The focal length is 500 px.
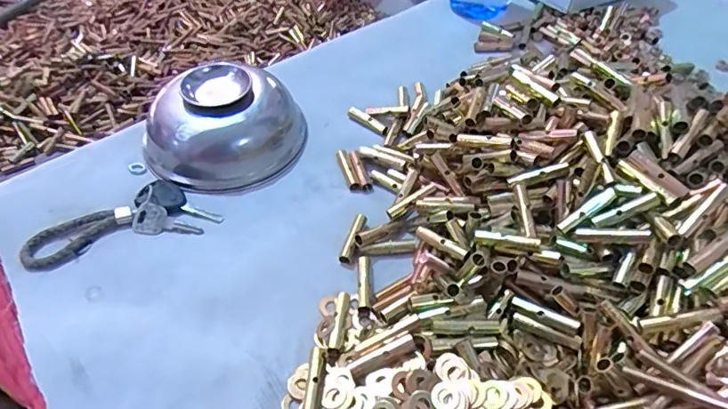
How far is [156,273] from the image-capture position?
1.165ft

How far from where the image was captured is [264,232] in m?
0.389

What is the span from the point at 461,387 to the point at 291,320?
119 millimetres

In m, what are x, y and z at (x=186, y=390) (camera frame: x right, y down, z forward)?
(-0.107, 0.112, 0.300)

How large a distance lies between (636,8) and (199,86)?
0.548 m

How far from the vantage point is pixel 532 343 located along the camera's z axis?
0.323 m

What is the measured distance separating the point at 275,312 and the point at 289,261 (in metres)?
0.044

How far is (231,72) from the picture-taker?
428 millimetres

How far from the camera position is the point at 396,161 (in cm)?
43.4

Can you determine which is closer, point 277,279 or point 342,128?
point 277,279

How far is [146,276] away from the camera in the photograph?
1.154 ft

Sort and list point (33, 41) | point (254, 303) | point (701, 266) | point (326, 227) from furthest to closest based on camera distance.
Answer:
point (33, 41) > point (326, 227) > point (254, 303) > point (701, 266)

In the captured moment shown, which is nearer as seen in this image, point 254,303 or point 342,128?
point 254,303

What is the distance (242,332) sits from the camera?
32.9cm

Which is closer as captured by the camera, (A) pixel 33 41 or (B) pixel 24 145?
(B) pixel 24 145

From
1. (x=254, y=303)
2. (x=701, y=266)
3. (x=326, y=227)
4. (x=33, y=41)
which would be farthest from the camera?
(x=33, y=41)

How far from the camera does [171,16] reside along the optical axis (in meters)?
0.897

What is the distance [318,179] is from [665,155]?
0.863 ft

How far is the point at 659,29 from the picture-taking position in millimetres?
604

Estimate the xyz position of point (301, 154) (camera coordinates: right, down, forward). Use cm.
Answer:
(-5.6, -4.5, 44.7)

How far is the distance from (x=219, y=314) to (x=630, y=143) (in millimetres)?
309

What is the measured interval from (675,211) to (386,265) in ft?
0.651

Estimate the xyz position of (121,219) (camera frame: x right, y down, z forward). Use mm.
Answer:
(-183, 11, 378)
